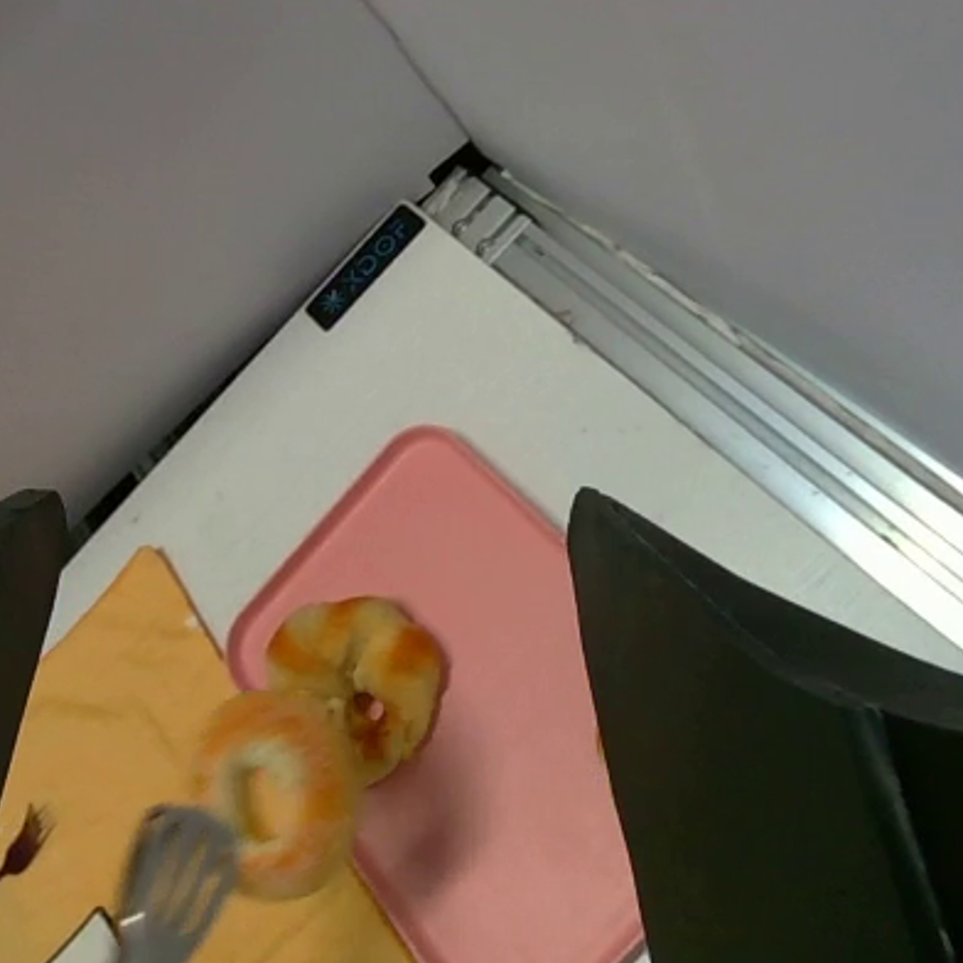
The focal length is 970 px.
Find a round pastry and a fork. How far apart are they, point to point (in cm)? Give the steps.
Round pastry: pixel (269, 738), depth ≈ 46.8 cm
Fork: pixel (183, 873), depth ≈ 45.4 cm
Difference in the image plane ≈ 7.2 cm
Depth difference = 46.8 − 45.4 = 1.4 cm
Distance = √(difference in the image plane² + depth difference²) = √(7.2² + 1.4²) = 7.3 cm
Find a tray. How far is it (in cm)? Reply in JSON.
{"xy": [492, 851], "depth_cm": 52.5}
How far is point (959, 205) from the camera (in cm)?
30.3
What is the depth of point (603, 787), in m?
0.508
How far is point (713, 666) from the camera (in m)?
0.096
